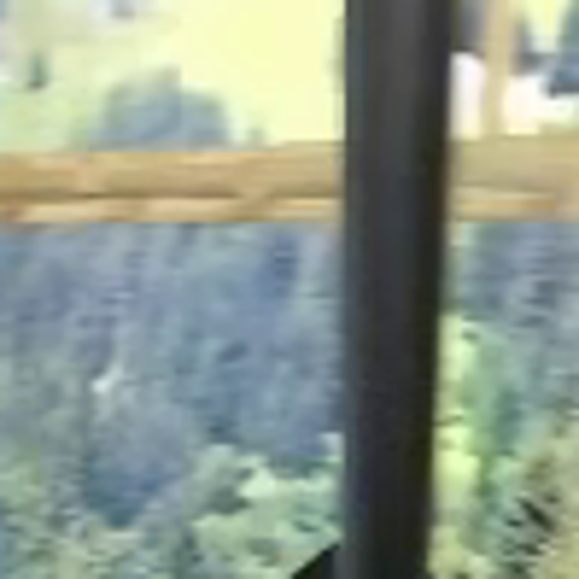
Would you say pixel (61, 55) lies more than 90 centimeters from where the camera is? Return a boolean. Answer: False
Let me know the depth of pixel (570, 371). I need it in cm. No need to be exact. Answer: Around 35 centimeters
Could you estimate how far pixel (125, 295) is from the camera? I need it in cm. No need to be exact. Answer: Around 41 centimeters
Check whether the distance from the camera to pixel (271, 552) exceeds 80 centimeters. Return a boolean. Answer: False
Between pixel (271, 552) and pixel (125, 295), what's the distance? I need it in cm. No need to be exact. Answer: Around 9 centimeters
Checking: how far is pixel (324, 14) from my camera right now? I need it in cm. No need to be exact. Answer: Around 38 centimeters
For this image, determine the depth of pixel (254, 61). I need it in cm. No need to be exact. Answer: Around 39 centimeters
